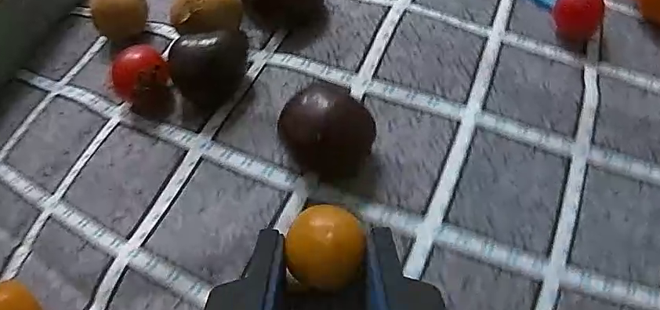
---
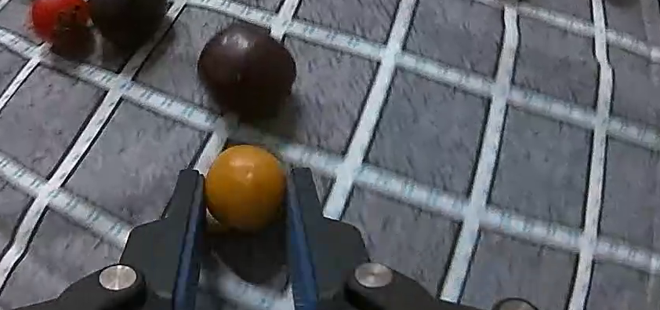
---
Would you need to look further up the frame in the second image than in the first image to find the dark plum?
yes
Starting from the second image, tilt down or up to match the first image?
up
